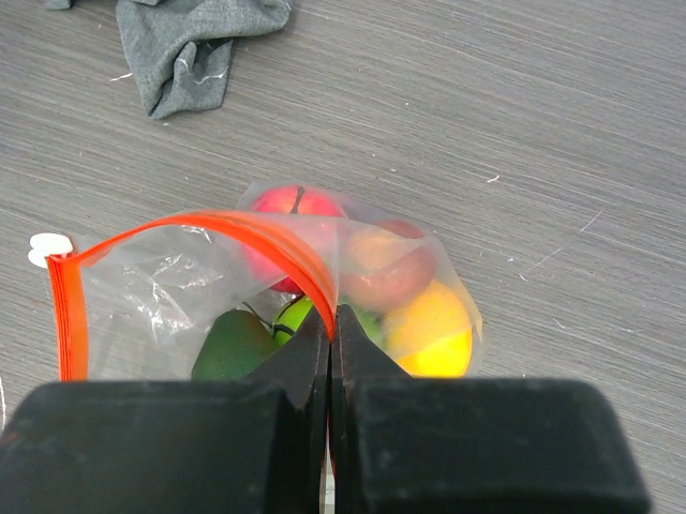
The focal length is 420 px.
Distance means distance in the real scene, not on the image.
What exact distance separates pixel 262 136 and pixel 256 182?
0.139 ft

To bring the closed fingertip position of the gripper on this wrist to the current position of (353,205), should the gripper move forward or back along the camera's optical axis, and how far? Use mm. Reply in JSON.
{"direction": "forward", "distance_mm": 210}

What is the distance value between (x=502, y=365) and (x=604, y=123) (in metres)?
0.24

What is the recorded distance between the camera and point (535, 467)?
3.0cm

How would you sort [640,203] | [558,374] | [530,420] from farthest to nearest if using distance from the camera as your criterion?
[640,203] → [558,374] → [530,420]

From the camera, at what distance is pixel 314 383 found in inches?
3.13

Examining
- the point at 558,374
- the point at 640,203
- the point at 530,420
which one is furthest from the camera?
the point at 640,203

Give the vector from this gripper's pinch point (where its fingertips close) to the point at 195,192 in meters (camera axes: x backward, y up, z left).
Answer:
(-0.210, 0.078, 0.119)

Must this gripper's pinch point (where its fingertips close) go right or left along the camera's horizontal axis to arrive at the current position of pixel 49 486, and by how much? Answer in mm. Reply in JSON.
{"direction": "left", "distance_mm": 18}

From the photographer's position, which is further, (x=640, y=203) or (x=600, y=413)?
(x=640, y=203)

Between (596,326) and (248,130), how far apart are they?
0.34m

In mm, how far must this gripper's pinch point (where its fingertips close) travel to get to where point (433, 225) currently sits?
232

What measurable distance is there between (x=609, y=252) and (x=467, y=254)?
12.4cm

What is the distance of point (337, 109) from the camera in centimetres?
37.4

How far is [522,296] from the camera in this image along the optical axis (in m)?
0.35

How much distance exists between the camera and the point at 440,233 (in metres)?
0.36

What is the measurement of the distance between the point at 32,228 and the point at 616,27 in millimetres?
556

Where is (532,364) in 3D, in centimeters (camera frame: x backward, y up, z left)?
(-34.4, -8.4, -16.0)

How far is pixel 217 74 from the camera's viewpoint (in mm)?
366

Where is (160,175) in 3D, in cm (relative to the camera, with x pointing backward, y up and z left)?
(-36.2, 7.5, 15.3)

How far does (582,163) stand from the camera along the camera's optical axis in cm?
37.1

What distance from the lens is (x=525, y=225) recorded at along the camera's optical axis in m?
0.36

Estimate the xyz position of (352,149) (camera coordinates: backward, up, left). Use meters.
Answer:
(-0.368, 0.099, -0.013)

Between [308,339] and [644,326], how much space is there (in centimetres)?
36.2

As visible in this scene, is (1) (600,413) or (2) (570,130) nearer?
(1) (600,413)

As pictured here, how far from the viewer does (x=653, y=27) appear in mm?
392

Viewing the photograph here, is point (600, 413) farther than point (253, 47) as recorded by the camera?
No
